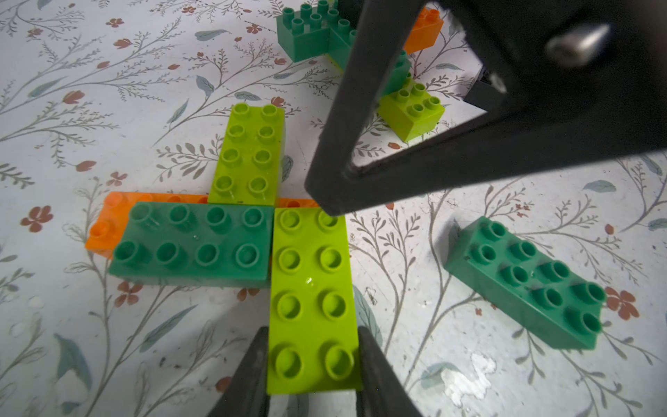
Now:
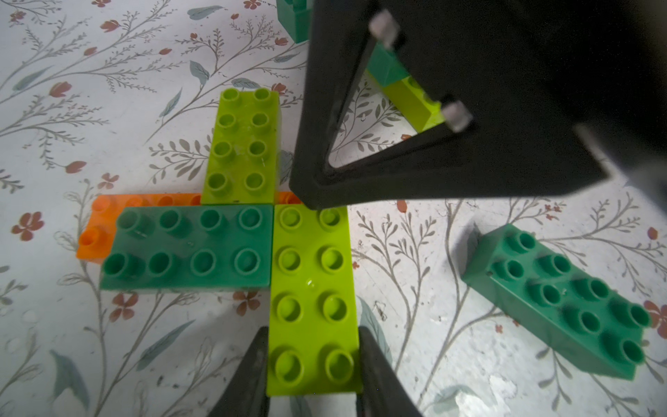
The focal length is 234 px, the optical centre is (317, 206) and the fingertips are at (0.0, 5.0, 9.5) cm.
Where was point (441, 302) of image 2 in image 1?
[426, 288]
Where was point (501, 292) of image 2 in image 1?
[479, 278]
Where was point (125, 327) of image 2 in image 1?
[129, 311]
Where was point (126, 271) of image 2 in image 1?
[135, 257]
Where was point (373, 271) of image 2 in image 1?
[364, 260]
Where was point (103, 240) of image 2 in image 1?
[112, 233]
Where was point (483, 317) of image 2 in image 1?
[464, 302]
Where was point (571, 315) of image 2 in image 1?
[538, 293]
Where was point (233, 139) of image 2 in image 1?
[241, 147]
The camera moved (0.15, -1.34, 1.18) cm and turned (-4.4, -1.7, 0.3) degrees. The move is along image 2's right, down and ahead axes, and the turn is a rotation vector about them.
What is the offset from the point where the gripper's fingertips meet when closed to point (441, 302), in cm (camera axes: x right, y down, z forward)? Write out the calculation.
Same point in image 1: (426, 288)
Lens distortion: small
With the camera's turn undone = (426, 288) rotated by (4.4, 1.7, -0.3) degrees = (432, 269)
Disparity in y = 269 - 302 = -33 px
Pixels from centre = 269 - 206 = 63 px
Depth = (focal length × move down - pixels from centre × move ahead) / disparity = (234 × (-1.34) - 63 × 1.18) / (-33) = (-313.56 - 74.34) / (-33) = -387.9 / (-33) = 11.8 cm
Right of the camera ≈ 6.3 cm
Down from the camera ≈ 4.6 cm
From the fingertips = (right, down, depth) - fingertips = (6.3, 4.6, 11.8) - (0.0, 5.0, 9.5) = (6.3, -0.4, 2.3) cm
Between the fingers? no
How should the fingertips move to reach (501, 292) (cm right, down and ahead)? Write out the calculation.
Same point in image 1: (479, 278)
Lens distortion: small
With the camera's turn undone = (479, 278) rotated by (4.4, 1.7, -0.3) degrees = (486, 259)
Disparity in y = 259 - 292 = -33 px
Pixels from centre = 259 - 206 = 53 px
Depth = (focal length × move down - pixels from centre × move ahead) / disparity = (234 × (-1.34) - 53 × 1.18) / (-33) = (-313.56 - 62.54) / (-33) = -376.1 / (-33) = 11.4 cm
Right of the camera ≈ 9.0 cm
Down from the camera ≈ 4.0 cm
From the fingertips = (right, down, depth) - fingertips = (9.0, 4.0, 11.4) - (0.0, 5.0, 9.5) = (9.0, -1.0, 1.9) cm
Between the fingers? no
